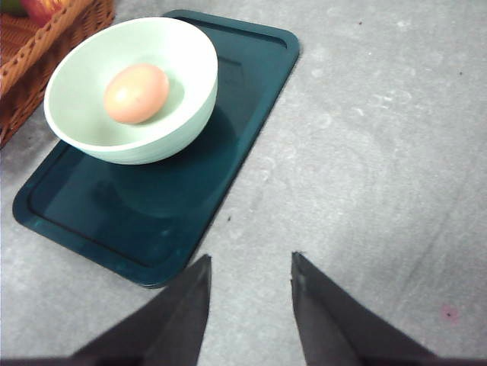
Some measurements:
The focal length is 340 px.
> Output the position of the egg relative to the camera: x, y, z in cm, axes x forward, y left, z up.
(28.0, 9.3, 7.1)
